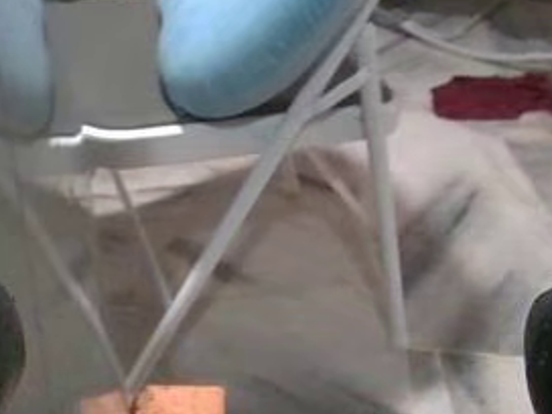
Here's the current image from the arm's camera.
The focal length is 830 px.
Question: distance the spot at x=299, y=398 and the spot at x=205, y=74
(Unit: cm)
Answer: about 47.9 cm

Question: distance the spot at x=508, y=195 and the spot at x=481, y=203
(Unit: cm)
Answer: about 6.0 cm

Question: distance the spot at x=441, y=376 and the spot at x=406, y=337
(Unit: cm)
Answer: about 7.0 cm

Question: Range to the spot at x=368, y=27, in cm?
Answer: about 85.2 cm

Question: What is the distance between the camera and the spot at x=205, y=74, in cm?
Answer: about 80.5 cm

